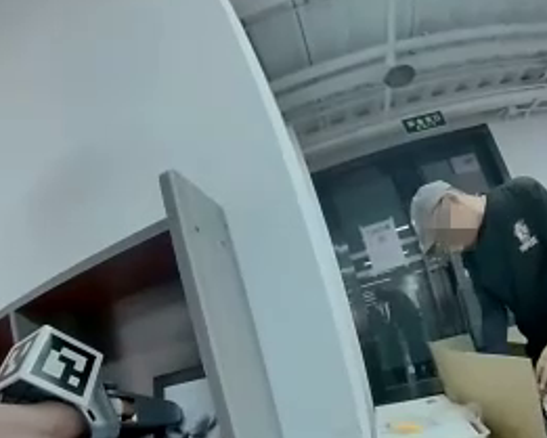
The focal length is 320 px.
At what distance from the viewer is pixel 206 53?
1.670ft

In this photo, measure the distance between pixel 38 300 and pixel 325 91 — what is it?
247.2 cm

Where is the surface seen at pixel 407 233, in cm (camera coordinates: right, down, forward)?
(130.9, 9.2, 311.1)

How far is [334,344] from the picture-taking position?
13.21 inches

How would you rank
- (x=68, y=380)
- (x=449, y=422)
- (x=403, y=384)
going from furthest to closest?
1. (x=403, y=384)
2. (x=449, y=422)
3. (x=68, y=380)

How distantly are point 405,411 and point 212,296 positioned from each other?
92.7 cm

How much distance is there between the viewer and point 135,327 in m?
0.393

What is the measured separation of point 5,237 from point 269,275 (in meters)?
0.565

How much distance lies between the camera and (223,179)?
1.414 feet

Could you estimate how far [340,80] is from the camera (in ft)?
7.761

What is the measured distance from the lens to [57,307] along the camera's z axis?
345 millimetres

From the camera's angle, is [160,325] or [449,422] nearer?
[160,325]

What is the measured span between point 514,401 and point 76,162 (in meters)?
1.026

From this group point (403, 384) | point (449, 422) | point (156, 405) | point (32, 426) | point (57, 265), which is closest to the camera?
point (32, 426)

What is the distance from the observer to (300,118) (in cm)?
287.2

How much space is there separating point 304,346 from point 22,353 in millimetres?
297

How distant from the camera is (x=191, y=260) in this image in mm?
258

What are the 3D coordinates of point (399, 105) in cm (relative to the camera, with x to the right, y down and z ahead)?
(115.7, -109.6, 305.9)

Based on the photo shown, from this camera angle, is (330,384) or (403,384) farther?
(403,384)

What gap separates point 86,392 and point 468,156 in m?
3.715

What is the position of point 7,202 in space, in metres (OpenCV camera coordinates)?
(-0.549, -0.079, 0.562)

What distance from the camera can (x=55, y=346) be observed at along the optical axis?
22.7 centimetres

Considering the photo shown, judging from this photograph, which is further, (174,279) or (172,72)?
(172,72)
